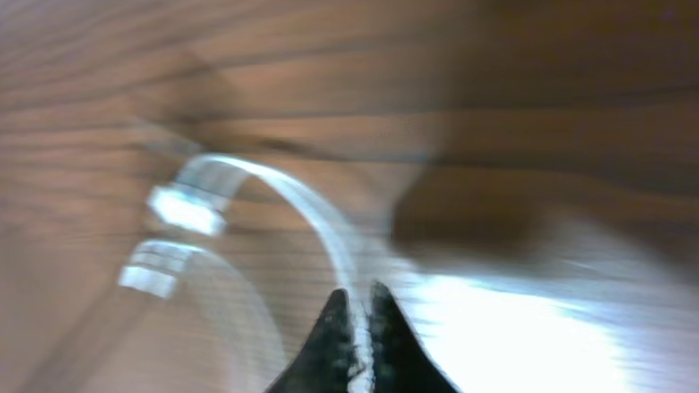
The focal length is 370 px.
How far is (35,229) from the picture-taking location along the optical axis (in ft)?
0.74

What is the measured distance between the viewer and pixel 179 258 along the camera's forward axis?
164 millimetres

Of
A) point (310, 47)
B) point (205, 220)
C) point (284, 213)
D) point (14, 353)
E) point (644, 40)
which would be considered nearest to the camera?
point (644, 40)

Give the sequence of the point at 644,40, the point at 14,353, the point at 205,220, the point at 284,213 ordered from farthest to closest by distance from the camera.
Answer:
the point at 14,353, the point at 205,220, the point at 284,213, the point at 644,40

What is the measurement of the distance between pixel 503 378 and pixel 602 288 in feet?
0.13

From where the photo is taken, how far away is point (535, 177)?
8.9cm

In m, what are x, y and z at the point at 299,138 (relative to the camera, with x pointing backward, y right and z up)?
(-0.118, -0.016, 0.019)

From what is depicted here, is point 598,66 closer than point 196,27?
Yes

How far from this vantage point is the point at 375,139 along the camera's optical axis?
106 millimetres

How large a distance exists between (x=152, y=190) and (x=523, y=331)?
15.2 centimetres

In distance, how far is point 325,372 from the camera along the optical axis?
0.208 feet

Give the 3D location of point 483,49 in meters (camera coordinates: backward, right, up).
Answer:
(-0.087, 0.032, 0.035)

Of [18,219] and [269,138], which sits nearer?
[269,138]

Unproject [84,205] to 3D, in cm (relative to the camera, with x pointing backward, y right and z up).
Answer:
(-19.1, -13.8, -0.5)

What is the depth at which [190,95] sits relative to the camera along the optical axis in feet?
0.45

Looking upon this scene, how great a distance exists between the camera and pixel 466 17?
87 mm

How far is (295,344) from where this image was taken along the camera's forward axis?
143mm

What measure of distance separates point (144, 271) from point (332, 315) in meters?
0.14

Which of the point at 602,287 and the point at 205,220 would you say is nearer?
the point at 602,287

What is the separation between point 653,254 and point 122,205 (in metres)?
0.20

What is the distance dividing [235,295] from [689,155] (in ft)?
0.49

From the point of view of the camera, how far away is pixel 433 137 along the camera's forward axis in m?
0.10

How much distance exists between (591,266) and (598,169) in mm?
24
